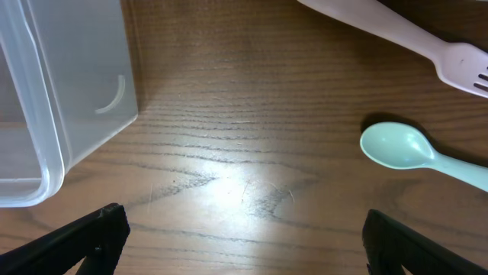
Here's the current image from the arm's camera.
Q1. If you had to point to where the pink fork at <412, 34> is, would you point right or left of centre?
A) left B) right
A1. B

Q2. Which way should the camera pan to bring the mint spoon at <400, 147> to the centre of the view, left or right?
A) right B) left
A2. A

Q3. Rejecting the object shown lower in the frame, which of the mint spoon at <400, 147> or the pink fork at <412, 34> would be chosen?
A) the mint spoon B) the pink fork
A3. B

Q4. To bring the pink fork at <412, 34> and the gripper together by moving only the gripper, which way should it go in the camera view: right or left?
A) right B) left
A4. A

Q5. If each object's y is its pixel distance from the top edge of the image, which is nearer zero, the pink fork at <412, 34> or the mint spoon at <400, 147>?
A) the pink fork B) the mint spoon
A5. A

